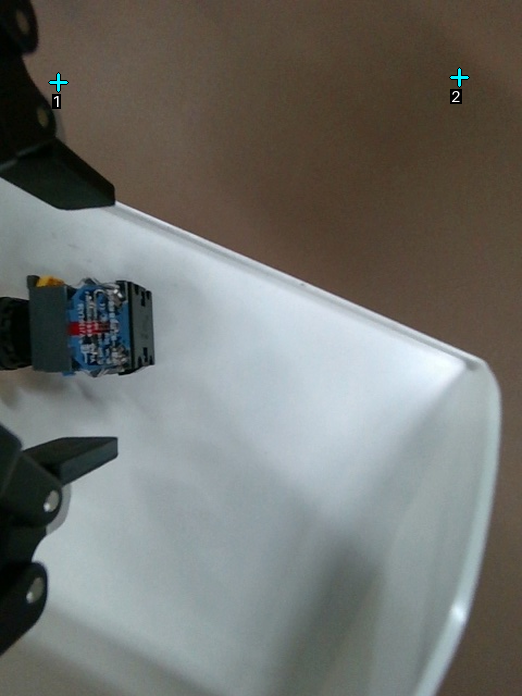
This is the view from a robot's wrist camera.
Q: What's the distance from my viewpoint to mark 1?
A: around 402 millimeters
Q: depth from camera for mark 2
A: around 369 millimeters
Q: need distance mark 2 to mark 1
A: around 373 millimeters
